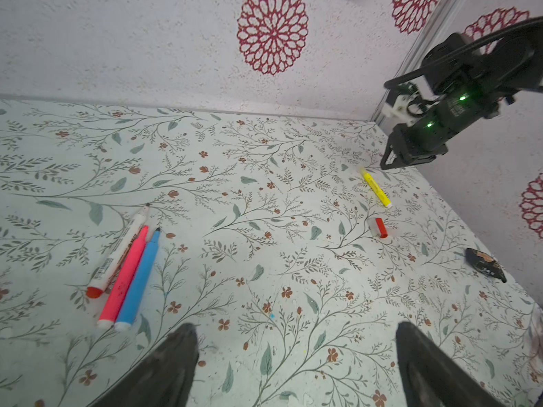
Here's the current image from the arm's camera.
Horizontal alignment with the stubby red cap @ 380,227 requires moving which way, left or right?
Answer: right
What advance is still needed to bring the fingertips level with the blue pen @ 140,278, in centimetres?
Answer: around 15.2 cm
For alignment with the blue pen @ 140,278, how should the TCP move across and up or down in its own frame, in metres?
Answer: left 0.187 m, down 0.112 m
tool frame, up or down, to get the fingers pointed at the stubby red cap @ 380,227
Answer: down
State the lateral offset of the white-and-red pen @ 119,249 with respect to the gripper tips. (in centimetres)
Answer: left 21.8 cm
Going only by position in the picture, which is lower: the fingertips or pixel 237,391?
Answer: pixel 237,391
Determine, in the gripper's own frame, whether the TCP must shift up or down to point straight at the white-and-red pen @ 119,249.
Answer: down
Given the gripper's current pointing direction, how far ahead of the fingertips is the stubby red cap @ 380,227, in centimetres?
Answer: around 33.4 cm
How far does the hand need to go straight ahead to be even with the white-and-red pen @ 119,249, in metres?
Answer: around 0.172 m
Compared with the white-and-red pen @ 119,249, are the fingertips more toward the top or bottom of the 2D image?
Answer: bottom
